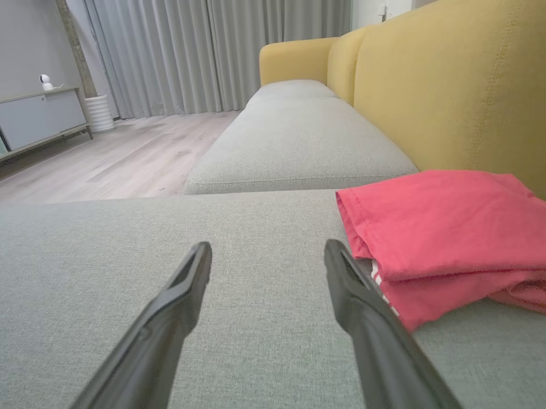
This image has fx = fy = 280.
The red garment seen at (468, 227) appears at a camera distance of 23.0 cm.
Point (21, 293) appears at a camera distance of 26.4 cm.
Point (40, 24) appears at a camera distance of 258.9 cm.
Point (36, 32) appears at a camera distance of 253.4 cm.
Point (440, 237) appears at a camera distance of 22.5 cm.
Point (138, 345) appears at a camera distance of 6.0 cm.
